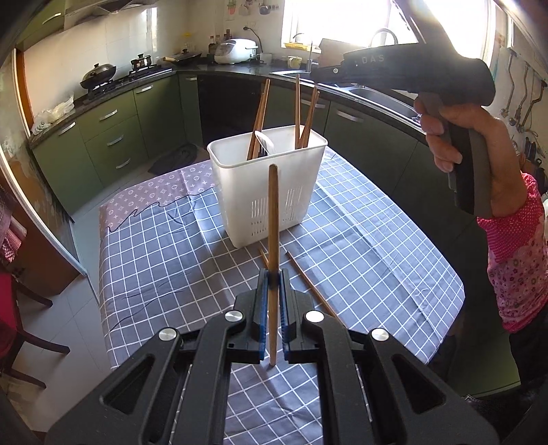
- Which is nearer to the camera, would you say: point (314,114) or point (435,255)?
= point (435,255)
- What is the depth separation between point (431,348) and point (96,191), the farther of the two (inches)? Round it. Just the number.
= 41
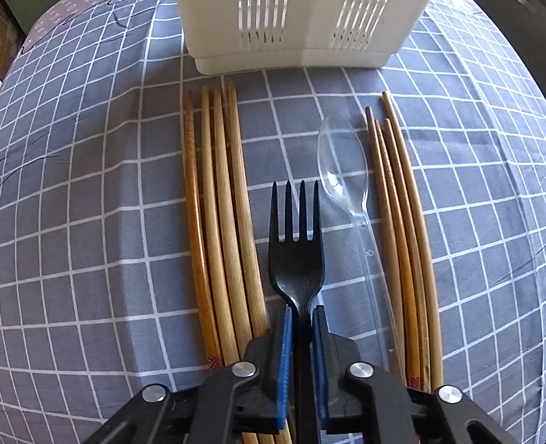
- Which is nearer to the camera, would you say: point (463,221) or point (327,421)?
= point (327,421)
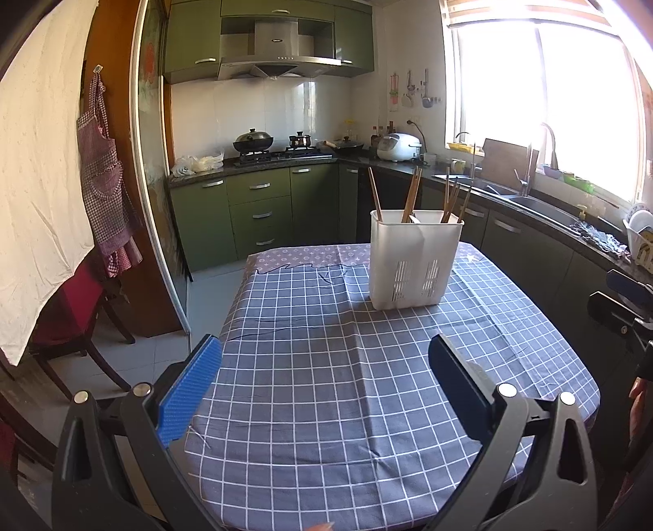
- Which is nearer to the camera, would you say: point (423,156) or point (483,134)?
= point (483,134)
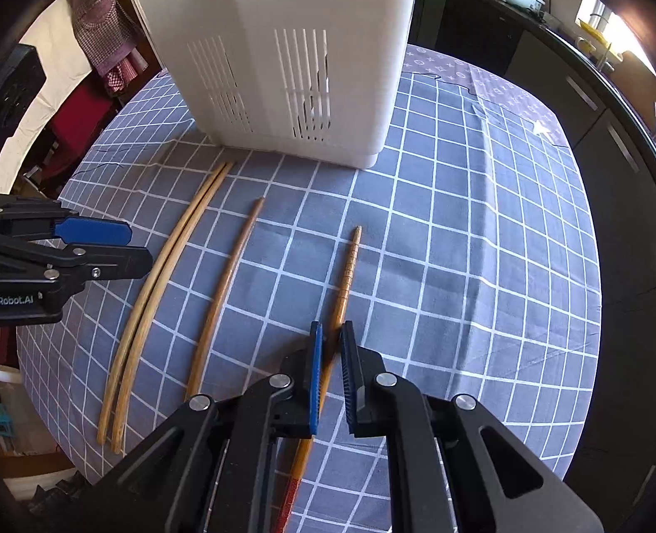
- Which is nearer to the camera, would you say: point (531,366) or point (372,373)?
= point (372,373)
